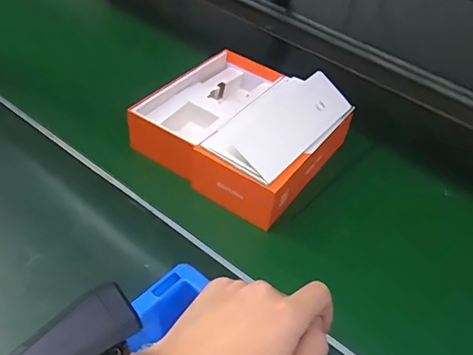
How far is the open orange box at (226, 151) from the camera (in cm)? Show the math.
Opposite edges: (135, 102), (289, 205)
Actual size ≈ 21.8 cm
Apparent size = √((289 − 135)² + (205 − 102)²) = 185 px
Focal length ≈ 480 px
Distance = focal length × actual size / apparent size = 480 × 21.8 / 185 = 56.6 cm
